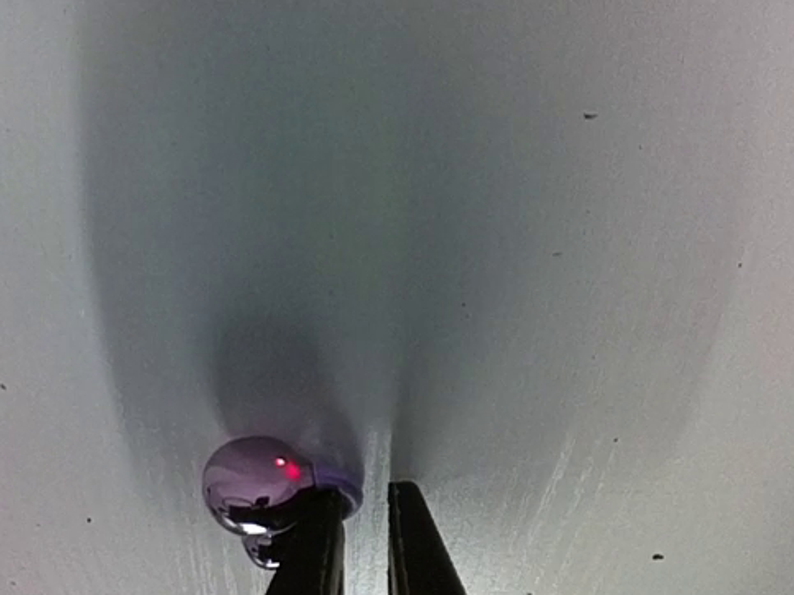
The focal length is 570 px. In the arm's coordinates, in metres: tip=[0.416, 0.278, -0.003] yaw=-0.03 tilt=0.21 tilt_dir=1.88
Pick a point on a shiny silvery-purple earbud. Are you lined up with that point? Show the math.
Shiny silvery-purple earbud: pixel (255, 480)
Spot straight below the gripper: (366, 505)
Error right in the image ≈ -0.018 m
Error up in the image ≈ 0.010 m
Image right, in the arm's axes = (cos(yaw), sin(yaw)) = (cos(-0.03), sin(-0.03)) = (1.000, -0.030)
Image up, in the arm's axes = (-sin(yaw), cos(yaw)) = (0.030, 1.000)
Move = error right × image right + error up × image up = -0.018 × (1.000, -0.030) + 0.010 × (0.030, 1.000) = (-0.018, 0.011) m
New position = tip + move = (0.416, 0.278) + (-0.018, 0.011) = (0.398, 0.289) m
Distance to move = √((-0.018)² + 0.011²) = 0.021 m
Lined up (within 0.02 m)? 0.021 ≥ 0.02, so no
